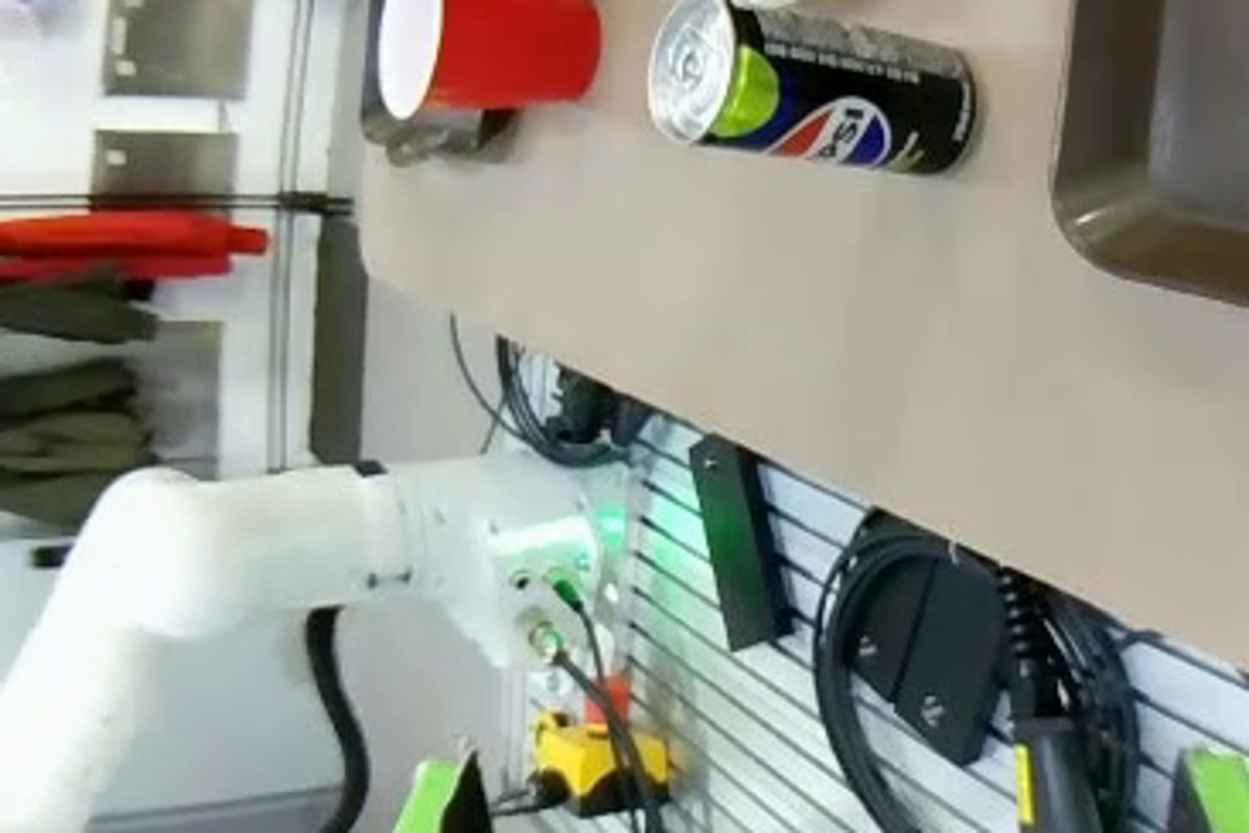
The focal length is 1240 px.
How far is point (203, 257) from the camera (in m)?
3.668
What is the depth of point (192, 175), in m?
3.699
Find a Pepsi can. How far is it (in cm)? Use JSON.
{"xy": [817, 90], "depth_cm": 40.6}
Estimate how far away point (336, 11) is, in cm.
381.6
